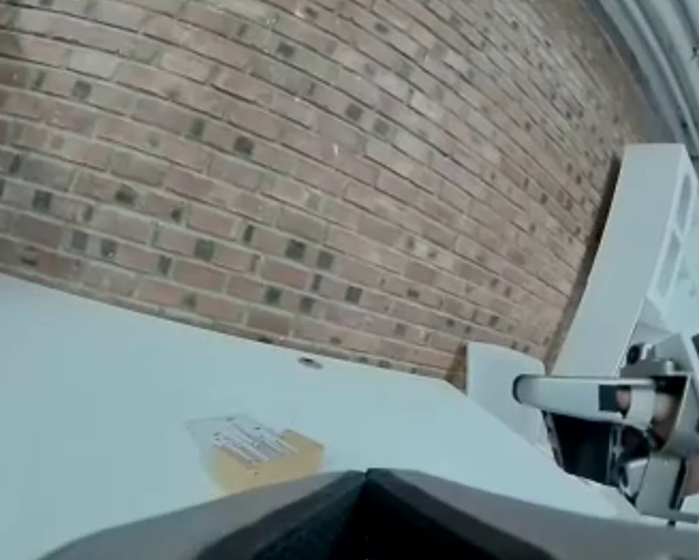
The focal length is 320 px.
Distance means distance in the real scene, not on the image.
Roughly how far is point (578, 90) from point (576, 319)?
942mm

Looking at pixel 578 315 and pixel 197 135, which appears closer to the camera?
pixel 197 135

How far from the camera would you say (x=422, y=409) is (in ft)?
2.170

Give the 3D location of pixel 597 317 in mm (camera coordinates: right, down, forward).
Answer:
(984, 128, 1074)

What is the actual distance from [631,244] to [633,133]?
75.6cm

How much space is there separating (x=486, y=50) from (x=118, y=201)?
3.496 feet

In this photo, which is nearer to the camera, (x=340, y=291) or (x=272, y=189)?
(x=272, y=189)

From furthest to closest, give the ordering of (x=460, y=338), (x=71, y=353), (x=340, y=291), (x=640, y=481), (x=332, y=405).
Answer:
(x=460, y=338) > (x=340, y=291) > (x=332, y=405) > (x=71, y=353) > (x=640, y=481)

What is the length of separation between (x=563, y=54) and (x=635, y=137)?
74.2 centimetres

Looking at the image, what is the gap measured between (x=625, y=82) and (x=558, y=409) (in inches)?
75.64

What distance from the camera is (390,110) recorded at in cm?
77.1

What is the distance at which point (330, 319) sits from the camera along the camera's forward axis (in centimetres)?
81.1

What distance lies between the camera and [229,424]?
1.200 feet

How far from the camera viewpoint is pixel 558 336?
1231mm

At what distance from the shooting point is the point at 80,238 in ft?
1.846

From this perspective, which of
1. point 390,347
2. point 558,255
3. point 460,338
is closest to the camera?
point 390,347

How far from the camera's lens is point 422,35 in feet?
2.504

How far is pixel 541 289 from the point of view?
1.135 metres

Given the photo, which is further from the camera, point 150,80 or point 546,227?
point 546,227

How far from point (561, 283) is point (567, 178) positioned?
0.424 meters

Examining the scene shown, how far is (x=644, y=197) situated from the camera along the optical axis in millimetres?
1032

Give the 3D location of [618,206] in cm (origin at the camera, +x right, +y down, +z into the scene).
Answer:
(114.0, -34.7, 112.5)

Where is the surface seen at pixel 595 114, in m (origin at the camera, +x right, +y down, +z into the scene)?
(1.034, -0.743, 1.112)
